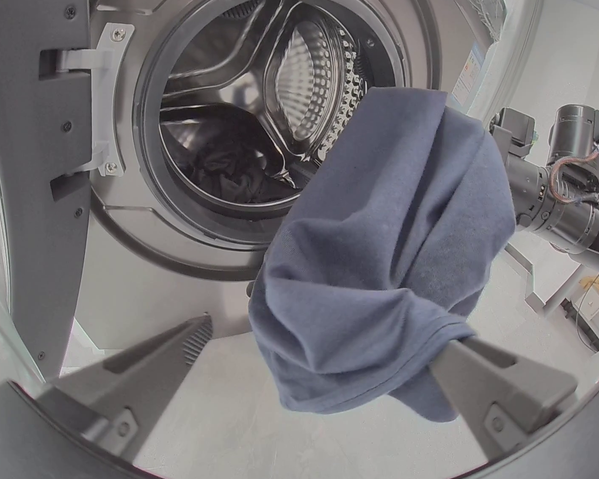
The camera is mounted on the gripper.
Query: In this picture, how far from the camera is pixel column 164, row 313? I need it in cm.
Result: 32.6 centimetres
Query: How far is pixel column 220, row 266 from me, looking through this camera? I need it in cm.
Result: 31.0 centimetres
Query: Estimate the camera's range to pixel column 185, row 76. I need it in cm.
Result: 32.2 centimetres
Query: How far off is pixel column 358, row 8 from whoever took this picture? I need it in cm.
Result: 13.3 centimetres
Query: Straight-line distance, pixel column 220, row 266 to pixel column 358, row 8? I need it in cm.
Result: 35.3 centimetres
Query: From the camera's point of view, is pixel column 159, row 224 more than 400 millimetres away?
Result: no
